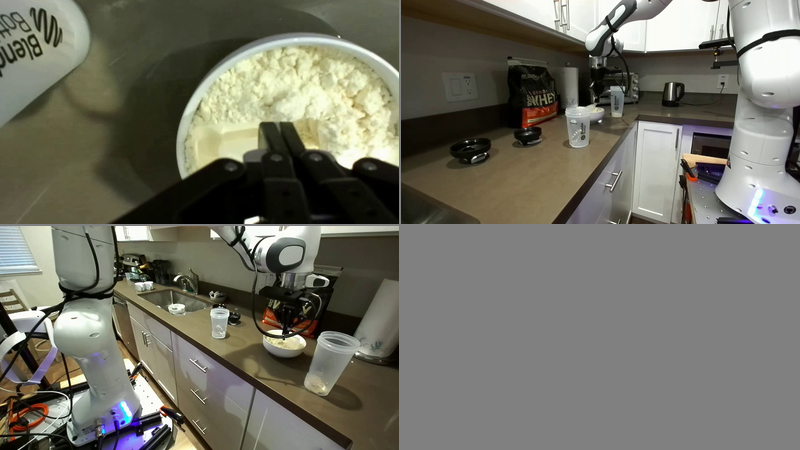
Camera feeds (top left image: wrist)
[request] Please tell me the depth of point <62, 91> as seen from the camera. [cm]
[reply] Around 29.2 centimetres.
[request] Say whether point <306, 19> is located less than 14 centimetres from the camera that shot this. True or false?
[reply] false
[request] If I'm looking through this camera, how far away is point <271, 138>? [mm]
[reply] I'd say 146 millimetres.
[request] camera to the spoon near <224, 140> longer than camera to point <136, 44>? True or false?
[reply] false
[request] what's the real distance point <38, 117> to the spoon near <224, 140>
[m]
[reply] Somewhere around 0.185 metres.
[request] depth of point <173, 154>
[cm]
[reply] Around 30.8 centimetres.
